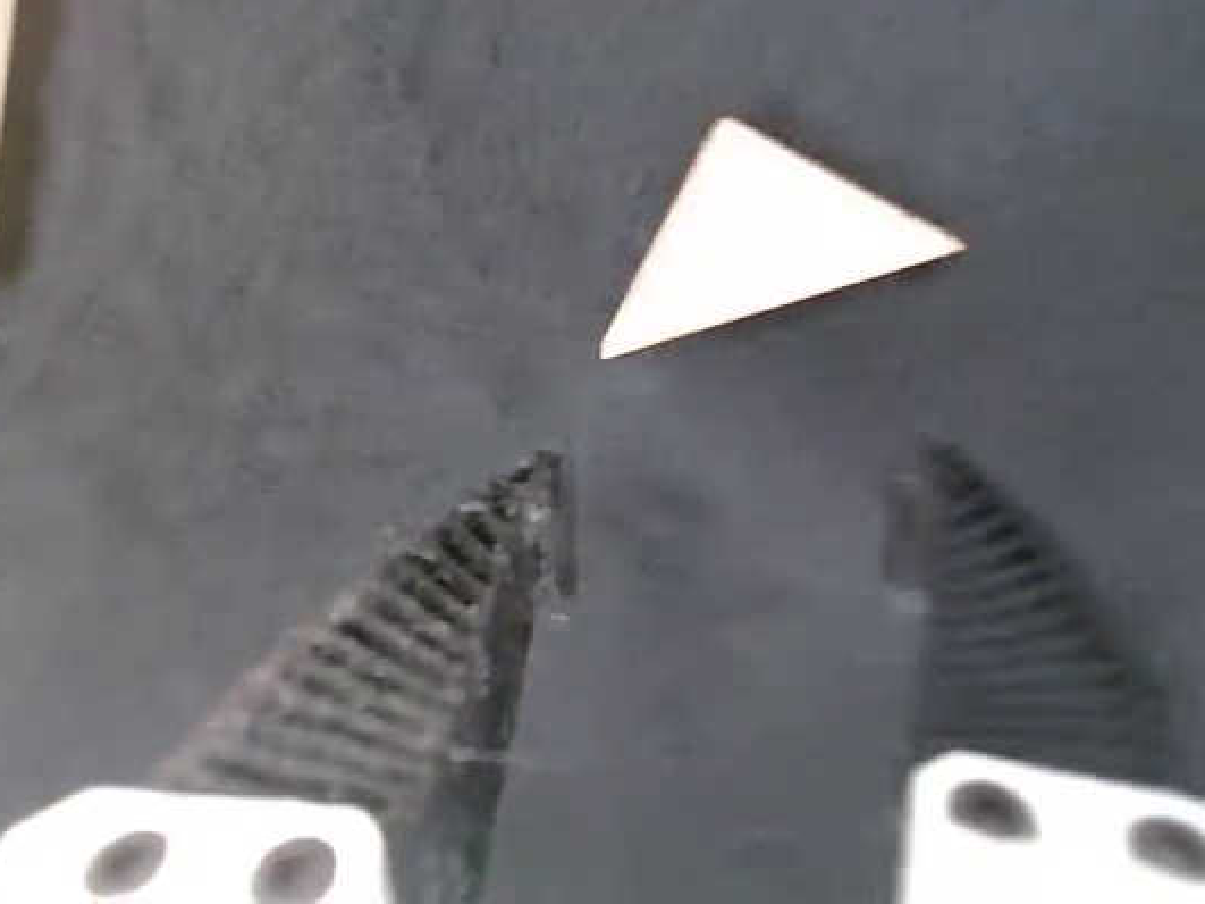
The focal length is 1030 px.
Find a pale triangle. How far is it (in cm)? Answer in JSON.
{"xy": [768, 253], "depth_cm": 14.3}
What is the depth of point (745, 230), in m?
0.141
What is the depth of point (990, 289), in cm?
14.6
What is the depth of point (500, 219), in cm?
13.9
